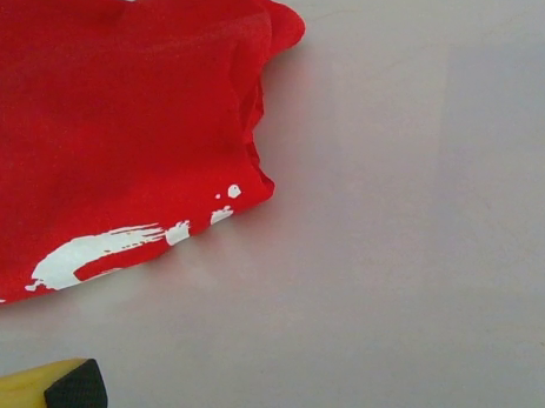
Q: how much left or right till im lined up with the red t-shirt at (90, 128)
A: Left by 89 mm
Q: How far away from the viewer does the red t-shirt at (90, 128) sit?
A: ~170 mm
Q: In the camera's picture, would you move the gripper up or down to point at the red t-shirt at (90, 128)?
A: Up
